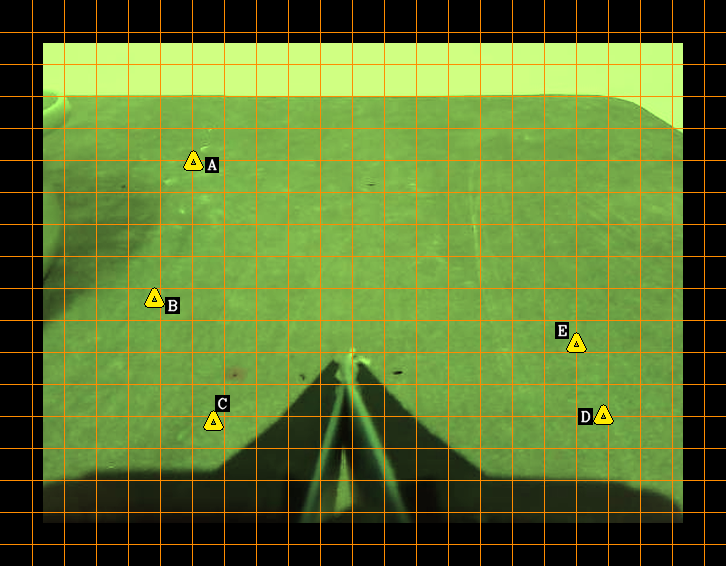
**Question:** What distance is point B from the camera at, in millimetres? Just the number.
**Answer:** 339

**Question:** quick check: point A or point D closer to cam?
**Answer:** point D

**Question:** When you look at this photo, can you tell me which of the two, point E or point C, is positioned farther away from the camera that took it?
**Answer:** point E

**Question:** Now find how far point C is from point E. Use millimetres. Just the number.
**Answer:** 207

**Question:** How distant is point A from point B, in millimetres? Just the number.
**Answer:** 230

